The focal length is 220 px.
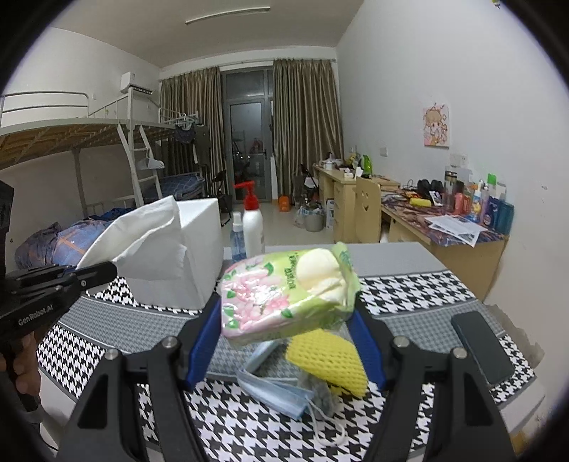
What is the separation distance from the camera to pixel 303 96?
3184 millimetres

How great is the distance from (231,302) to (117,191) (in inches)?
132.26

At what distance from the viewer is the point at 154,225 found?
0.528ft

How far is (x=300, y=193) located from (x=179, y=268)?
340.8cm

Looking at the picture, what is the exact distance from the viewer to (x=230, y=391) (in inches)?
8.64

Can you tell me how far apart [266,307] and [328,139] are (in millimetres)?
3923

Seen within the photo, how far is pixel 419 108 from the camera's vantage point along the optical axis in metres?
1.22

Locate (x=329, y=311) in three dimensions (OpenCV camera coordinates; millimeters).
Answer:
(22, 34, 102)

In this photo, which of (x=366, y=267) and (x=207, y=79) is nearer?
(x=366, y=267)

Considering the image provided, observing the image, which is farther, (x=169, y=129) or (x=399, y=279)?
(x=169, y=129)

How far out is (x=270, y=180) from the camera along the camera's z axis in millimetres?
3964

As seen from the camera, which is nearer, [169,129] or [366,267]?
[366,267]

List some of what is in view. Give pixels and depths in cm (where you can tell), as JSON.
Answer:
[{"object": "small spray bottle", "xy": [237, 237], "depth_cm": 47.9}, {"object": "blue face mask", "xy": [281, 391], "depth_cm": 19.4}, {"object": "yellow foam net", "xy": [331, 363]}, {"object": "black phone", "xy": [480, 348]}, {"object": "houndstooth tablecloth", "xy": [249, 434]}]

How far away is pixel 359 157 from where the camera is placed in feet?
8.84

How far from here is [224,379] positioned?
236 millimetres

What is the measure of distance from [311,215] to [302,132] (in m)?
1.80

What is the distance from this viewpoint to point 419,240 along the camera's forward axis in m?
0.72

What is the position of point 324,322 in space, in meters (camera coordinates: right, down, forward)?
(0.020, 0.041, 0.105)
